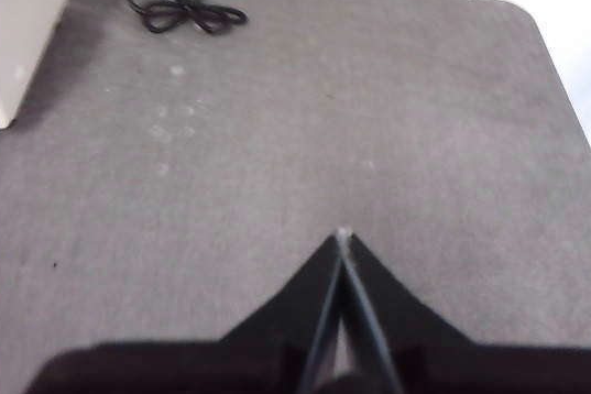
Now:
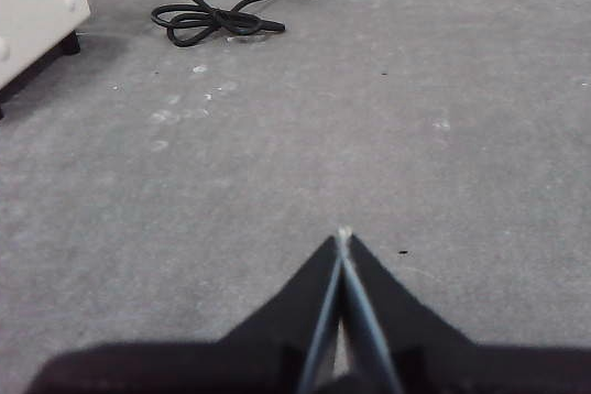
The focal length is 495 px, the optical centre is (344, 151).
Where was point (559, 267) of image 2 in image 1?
[422, 294]
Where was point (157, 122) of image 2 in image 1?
[154, 140]
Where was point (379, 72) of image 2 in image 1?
[326, 93]
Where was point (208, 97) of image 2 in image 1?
[191, 111]
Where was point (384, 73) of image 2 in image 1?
[330, 95]
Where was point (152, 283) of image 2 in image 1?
[185, 301]
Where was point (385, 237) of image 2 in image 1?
hidden
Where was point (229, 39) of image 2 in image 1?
[197, 27]
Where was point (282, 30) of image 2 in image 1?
[244, 22]
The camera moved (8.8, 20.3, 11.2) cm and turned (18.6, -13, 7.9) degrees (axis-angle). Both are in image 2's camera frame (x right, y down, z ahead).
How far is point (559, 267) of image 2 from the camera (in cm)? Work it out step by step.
In image 1: (422, 294)
Lens distortion: small
Corrected for the turn = (422, 294) rotated by (-18.6, 13, -7.9) degrees = (607, 489)
Parallax in y = 489 - 267 = 222 px
Pixels from centre = 489 - 151 = 338 px
Depth = (focal length * move down - pixels from centre * move ahead) / parallax = (495 * 20.3 - 338 * 11.2) / 222 = (10048.5 - 3785.6) / 222 = 6262.9 / 222 = 28.2 cm
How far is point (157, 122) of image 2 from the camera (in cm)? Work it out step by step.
In image 1: (154, 140)
Lens distortion: small
Corrected for the turn = (154, 140) rotated by (-18.6, 13, -7.9) degrees = (280, 320)
Parallax in y = 320 - 122 = 198 px
Pixels from centre = 320 - 151 = 169 px
Depth = (focal length * move down - pixels from centre * move ahead) / parallax = (495 * 20.3 - 169 * 11.2) / 198 = (10048.5 - 1892.8) / 198 = 8155.7 / 198 = 41.2 cm
